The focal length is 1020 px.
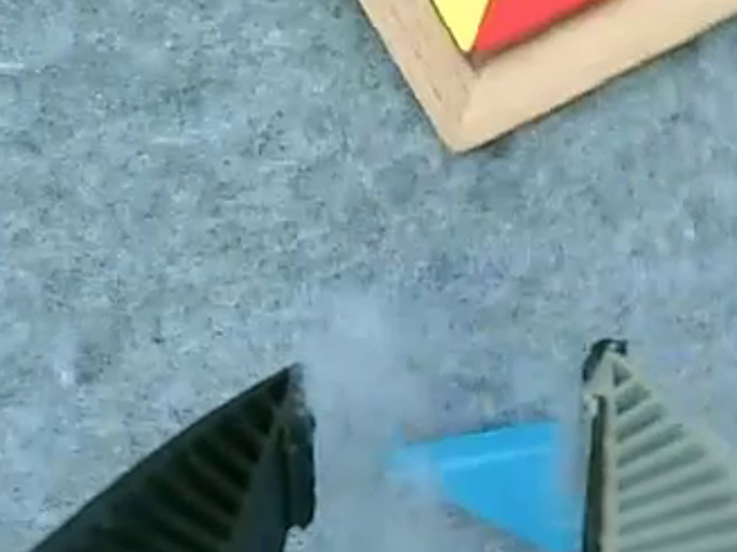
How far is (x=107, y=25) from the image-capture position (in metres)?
0.16

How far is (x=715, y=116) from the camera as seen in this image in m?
0.17

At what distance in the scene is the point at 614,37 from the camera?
155 mm

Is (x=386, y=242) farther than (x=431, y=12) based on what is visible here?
Yes

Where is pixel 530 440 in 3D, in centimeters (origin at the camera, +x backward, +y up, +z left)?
(-19.9, -3.2, -3.1)

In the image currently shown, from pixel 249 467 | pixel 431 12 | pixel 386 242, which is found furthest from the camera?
pixel 386 242

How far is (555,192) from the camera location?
0.581 feet

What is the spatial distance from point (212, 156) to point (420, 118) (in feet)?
0.12

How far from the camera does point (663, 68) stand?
166 mm

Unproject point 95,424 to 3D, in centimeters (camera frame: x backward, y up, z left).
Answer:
(-20.4, -3.0, 5.4)

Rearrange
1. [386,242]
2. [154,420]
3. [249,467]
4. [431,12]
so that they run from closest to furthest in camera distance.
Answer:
1. [249,467]
2. [431,12]
3. [386,242]
4. [154,420]

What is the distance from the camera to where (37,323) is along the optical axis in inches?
7.59

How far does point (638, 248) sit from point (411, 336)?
0.04 metres

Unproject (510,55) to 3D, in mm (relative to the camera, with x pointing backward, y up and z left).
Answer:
(-158, 35, -22)

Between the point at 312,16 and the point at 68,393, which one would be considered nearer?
the point at 312,16

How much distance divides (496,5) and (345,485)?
0.10m

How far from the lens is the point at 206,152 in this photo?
0.17m

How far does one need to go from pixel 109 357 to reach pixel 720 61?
0.401 feet

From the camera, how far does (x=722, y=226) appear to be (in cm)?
17.9

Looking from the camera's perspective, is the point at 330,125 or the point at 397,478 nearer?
the point at 330,125

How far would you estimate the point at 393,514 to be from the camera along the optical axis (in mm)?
214

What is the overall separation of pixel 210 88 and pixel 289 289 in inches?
1.59
